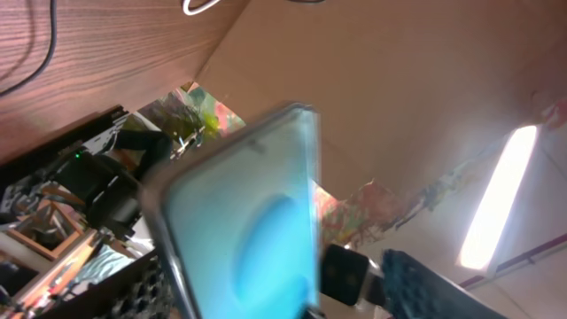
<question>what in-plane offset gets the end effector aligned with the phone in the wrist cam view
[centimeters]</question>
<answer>left 1.3; down 1.0</answer>
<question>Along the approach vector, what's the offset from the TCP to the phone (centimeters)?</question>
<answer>0.6</answer>
